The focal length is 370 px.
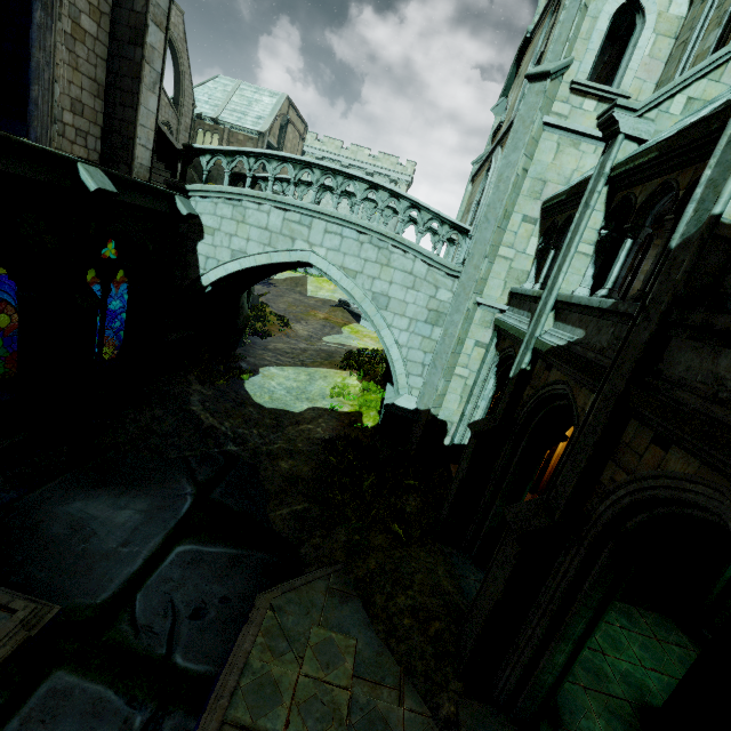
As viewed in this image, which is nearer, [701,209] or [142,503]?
[701,209]

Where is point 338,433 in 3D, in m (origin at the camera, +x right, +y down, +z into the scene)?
(-0.92, 2.32, 12.48)

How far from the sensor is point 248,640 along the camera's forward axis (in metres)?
5.60

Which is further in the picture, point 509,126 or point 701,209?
point 509,126

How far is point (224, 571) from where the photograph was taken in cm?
696

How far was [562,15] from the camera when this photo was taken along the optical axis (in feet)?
29.2

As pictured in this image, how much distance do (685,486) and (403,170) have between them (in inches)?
1899

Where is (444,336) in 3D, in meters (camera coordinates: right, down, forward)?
(2.36, -0.87, 10.86)

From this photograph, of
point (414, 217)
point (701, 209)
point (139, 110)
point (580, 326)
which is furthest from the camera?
point (414, 217)

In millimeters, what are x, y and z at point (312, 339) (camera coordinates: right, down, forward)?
(-3519, -1703, 24219)

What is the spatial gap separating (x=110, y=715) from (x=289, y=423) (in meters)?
8.49

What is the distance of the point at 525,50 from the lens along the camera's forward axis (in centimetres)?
1420

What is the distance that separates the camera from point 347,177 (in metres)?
10.7

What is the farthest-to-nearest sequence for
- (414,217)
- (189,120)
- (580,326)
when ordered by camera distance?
(189,120)
(414,217)
(580,326)

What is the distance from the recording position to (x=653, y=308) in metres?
4.31

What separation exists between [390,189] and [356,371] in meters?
8.71

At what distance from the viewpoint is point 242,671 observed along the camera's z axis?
204 inches

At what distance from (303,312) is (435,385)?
73.7ft

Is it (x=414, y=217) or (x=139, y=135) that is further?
(x=414, y=217)

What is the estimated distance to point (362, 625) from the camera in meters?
6.37

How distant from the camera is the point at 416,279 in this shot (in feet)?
36.0

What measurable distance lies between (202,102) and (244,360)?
144 ft

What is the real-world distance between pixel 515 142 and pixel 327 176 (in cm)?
517
